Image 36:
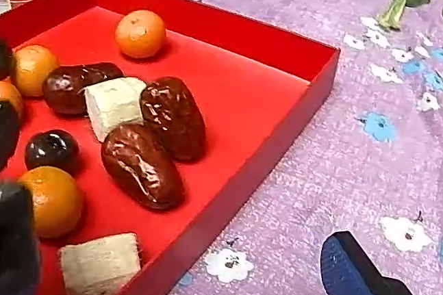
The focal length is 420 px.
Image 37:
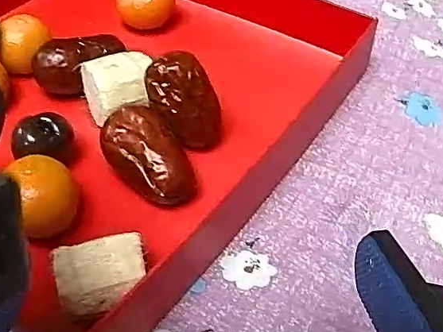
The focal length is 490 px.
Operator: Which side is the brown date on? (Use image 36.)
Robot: left
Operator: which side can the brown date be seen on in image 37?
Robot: left
